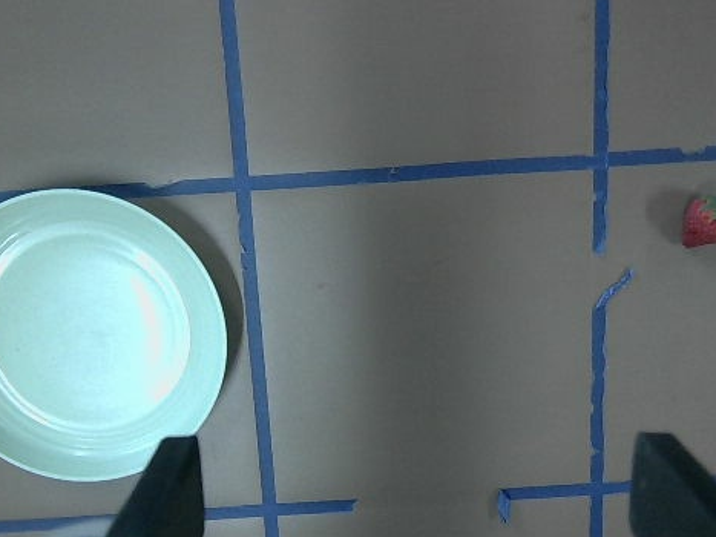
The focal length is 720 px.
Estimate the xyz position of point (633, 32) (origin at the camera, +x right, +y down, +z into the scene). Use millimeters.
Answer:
(176, -151, 459)

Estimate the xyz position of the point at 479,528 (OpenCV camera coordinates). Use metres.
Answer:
(0.089, 0.191, 0.523)

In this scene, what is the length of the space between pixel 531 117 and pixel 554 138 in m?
0.02

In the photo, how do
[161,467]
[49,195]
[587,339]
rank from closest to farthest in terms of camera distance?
[161,467]
[49,195]
[587,339]

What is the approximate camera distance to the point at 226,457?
51.1cm

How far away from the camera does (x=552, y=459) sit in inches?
20.21

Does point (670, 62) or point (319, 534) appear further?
point (319, 534)

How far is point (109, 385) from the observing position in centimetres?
49.3

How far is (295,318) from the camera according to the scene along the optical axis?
0.49 metres

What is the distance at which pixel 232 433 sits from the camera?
50.7 centimetres

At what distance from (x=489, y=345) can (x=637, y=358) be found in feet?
0.34

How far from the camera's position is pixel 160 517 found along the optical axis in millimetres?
116

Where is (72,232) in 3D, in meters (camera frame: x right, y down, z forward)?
(-0.187, -0.024, 0.472)

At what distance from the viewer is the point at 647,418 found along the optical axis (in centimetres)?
50.9

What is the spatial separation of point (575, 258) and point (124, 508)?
16.38 inches

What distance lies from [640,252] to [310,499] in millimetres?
289

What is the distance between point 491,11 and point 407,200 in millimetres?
130

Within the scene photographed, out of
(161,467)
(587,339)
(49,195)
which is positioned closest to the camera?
(161,467)

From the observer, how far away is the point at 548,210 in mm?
479

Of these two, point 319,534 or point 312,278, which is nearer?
point 312,278

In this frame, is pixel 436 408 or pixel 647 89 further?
pixel 436 408

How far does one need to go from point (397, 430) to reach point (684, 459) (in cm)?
38.7

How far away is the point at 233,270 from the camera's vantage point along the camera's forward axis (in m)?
0.48
